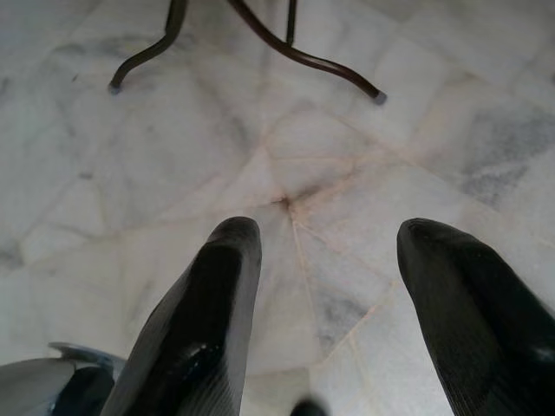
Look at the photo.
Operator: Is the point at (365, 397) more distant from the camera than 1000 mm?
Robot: No.
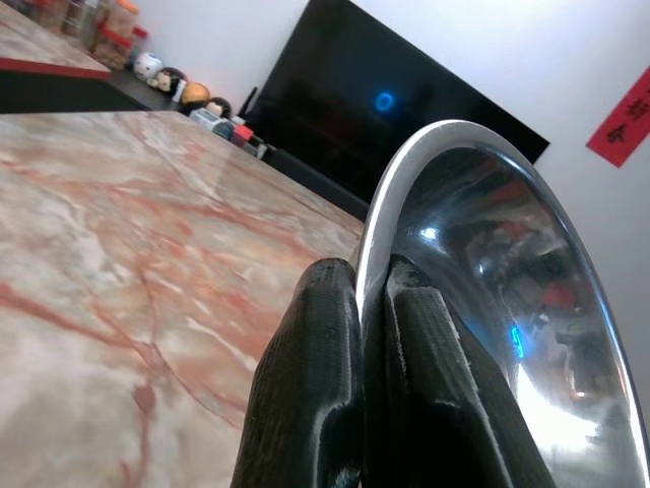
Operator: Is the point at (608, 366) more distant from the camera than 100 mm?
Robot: Yes.
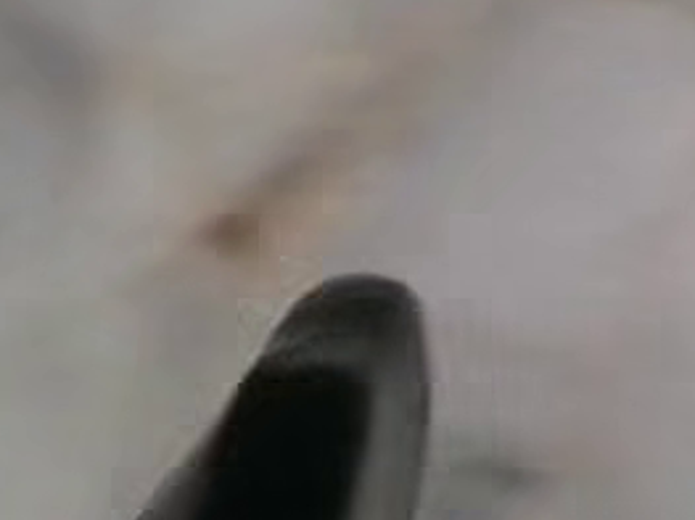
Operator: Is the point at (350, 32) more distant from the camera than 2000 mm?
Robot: No.
